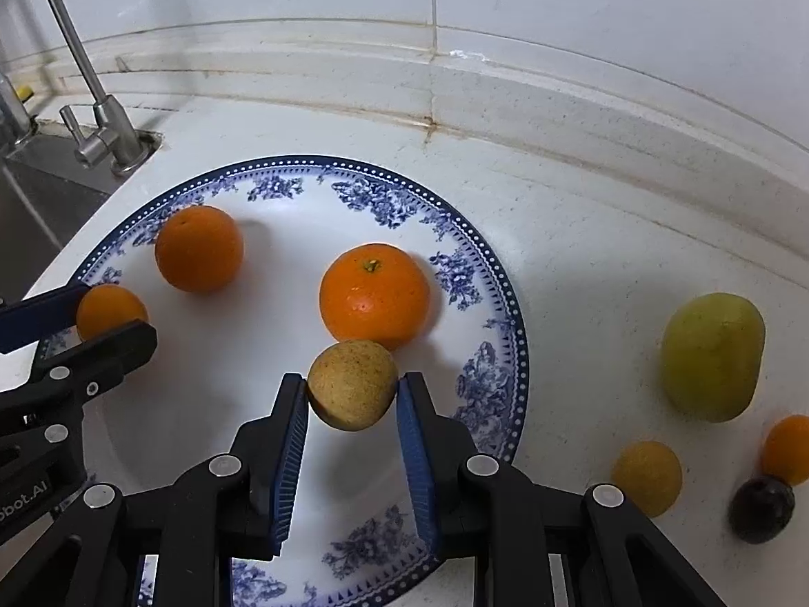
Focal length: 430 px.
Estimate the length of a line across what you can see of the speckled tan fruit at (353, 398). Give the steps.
True size ≈ 2.6 cm
Edges: (353, 341), (353, 431)
Size in the image = 431 - 341 = 90 px
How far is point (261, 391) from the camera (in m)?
0.158
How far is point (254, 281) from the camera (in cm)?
19.0
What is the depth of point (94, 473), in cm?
13.5
